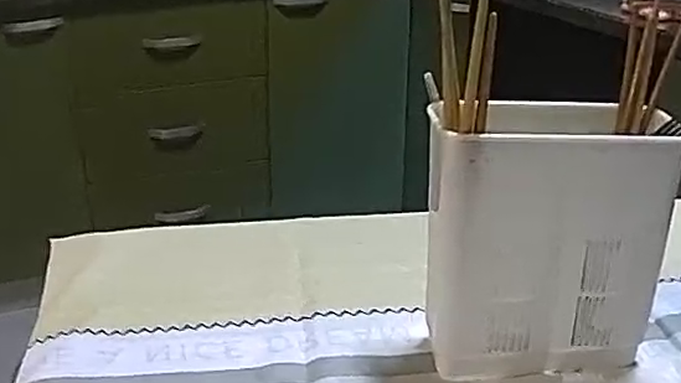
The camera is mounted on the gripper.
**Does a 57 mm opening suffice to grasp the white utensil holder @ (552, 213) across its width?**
No.

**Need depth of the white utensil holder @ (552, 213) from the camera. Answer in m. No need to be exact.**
0.42

